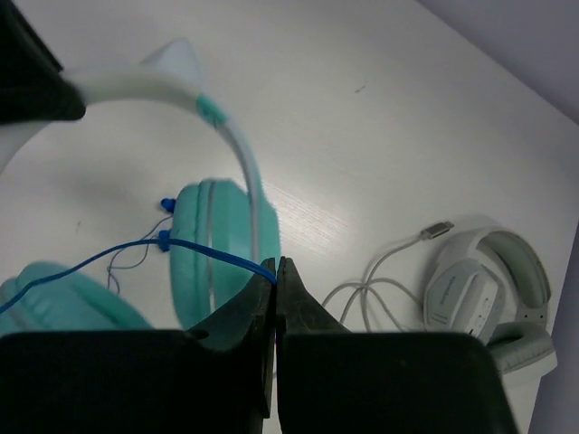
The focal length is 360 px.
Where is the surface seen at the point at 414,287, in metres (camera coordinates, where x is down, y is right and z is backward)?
(0.093, 0.168, -0.486)

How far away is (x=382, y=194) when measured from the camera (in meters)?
0.485

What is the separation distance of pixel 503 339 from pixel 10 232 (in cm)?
58.9

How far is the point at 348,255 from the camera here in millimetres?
459

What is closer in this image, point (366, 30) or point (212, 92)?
point (212, 92)

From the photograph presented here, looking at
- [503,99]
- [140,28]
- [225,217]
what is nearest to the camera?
[225,217]

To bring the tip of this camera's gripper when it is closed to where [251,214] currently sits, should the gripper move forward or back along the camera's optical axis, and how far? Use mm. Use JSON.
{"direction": "forward", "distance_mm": 41}

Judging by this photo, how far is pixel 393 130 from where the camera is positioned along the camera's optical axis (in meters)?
0.502

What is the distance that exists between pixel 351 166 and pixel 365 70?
14.1 cm

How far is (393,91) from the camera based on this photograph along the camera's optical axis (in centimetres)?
50.9

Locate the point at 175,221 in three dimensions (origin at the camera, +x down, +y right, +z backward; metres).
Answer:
(0.001, -0.058, -0.179)

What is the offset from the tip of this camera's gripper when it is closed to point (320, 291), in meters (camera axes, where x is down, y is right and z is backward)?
(0.070, 0.041, -0.293)

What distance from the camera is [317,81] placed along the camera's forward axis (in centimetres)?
47.1

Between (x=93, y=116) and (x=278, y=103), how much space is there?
210 mm

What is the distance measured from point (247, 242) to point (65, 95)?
5.34 inches

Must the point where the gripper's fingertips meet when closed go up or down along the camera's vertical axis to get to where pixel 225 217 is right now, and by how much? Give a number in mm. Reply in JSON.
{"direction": "up", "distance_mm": 20}

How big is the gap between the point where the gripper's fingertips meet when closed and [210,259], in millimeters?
36

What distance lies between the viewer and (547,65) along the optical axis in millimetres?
562

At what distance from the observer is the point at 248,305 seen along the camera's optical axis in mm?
93

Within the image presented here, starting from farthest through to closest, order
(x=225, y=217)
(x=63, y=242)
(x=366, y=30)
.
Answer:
(x=366, y=30)
(x=63, y=242)
(x=225, y=217)

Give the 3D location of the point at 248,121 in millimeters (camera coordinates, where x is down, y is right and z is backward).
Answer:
(-119, -52, -435)

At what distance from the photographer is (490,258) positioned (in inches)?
20.35

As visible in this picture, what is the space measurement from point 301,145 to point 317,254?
13.9cm

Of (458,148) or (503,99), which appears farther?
(503,99)

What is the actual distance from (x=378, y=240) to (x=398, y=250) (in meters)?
0.033

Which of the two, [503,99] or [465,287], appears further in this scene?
[503,99]

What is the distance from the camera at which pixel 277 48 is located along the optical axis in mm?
457
